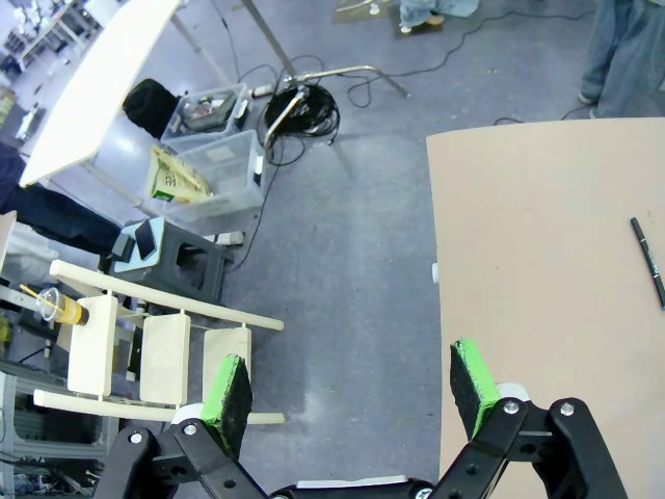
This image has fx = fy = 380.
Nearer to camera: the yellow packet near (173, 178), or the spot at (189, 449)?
spot at (189, 449)
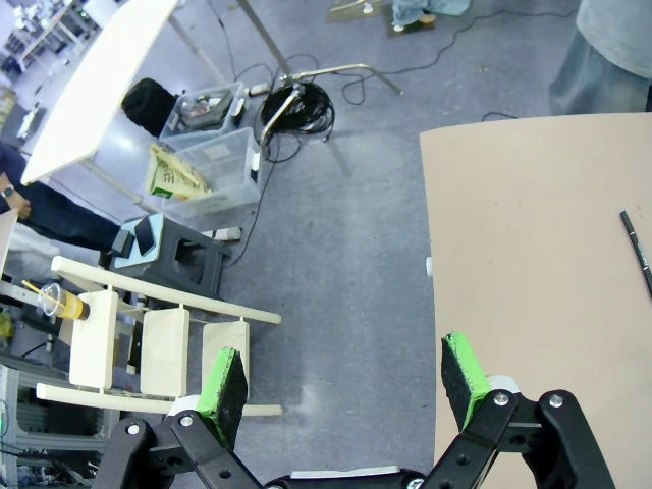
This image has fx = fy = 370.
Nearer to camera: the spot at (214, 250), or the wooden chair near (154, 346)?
wooden chair near (154, 346)
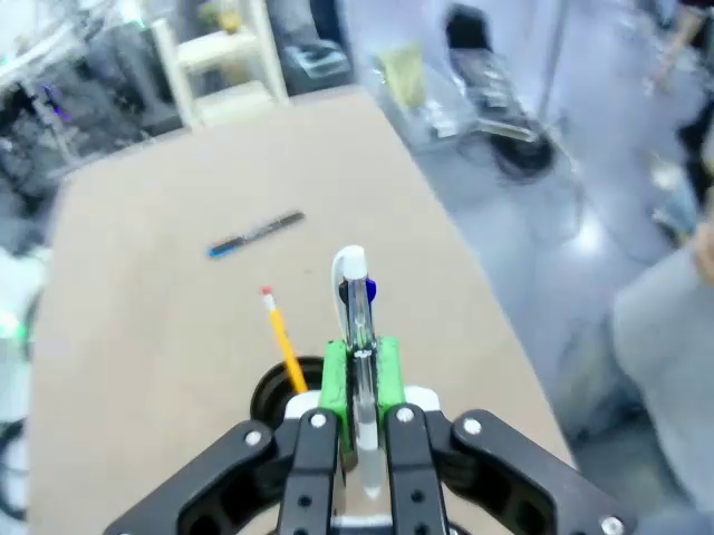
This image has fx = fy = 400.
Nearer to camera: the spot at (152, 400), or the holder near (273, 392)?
holder near (273, 392)
